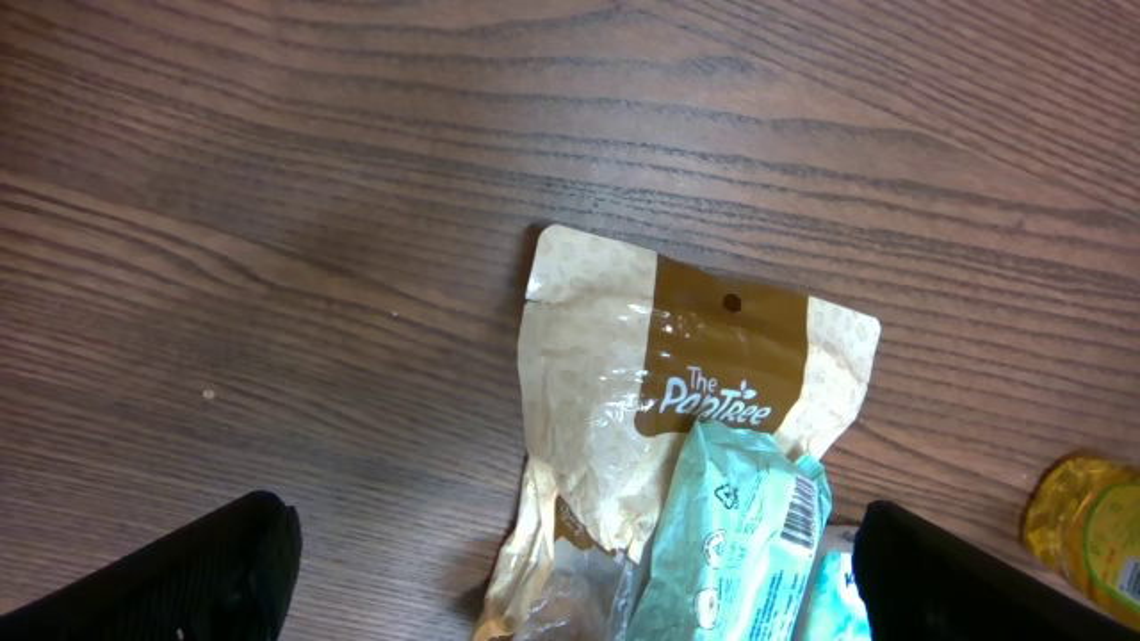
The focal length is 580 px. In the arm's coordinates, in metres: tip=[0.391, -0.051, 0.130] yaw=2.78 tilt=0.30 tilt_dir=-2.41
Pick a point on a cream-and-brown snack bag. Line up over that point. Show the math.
Cream-and-brown snack bag: at (663, 344)
Spot straight below the gripper: (524, 362)
Offset right in the image ≈ 0.048 m
Offset up in the image ≈ 0.006 m
Image right, in the arm's axes = (cos(yaw), sin(yaw)) = (cos(2.78), sin(2.78)) = (-0.935, 0.354)
Image up, in the arm's axes = (-sin(yaw), cos(yaw)) = (-0.354, -0.935)
Move = offset right × image right + offset up × image up = 0.048 × (-0.935, 0.354) + 0.006 × (-0.354, -0.935) = (-0.047, 0.011) m
Goal = tip + move = (0.391, -0.051) + (-0.047, 0.011) = (0.344, -0.040) m
Distance to move = √((-0.047)² + 0.011²) = 0.048 m
Already lined up (within 0.02 m)? 0.048 ≥ 0.02, so no
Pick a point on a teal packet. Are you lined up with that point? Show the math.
Teal packet: at (745, 513)
Spot straight below the gripper: (524, 362)
Offset right in the image ≈ 0.075 m
Offset up in the image ≈ -0.052 m
Image right, in the arm's axes = (cos(yaw), sin(yaw)) = (cos(2.78), sin(2.78)) = (-0.935, 0.354)
Image up, in the arm's axes = (-sin(yaw), cos(yaw)) = (-0.354, -0.935)
Move = offset right × image right + offset up × image up = 0.075 × (-0.935, 0.354) + (-0.052) × (-0.354, -0.935) = (-0.052, 0.075) m
Goal = tip + move = (0.391, -0.051) + (-0.052, 0.075) = (0.339, 0.024) m
Distance to move = √((-0.052)² + 0.075²) = 0.091 m
Lined up (within 0.02 m)? 0.091 ≥ 0.02, so no
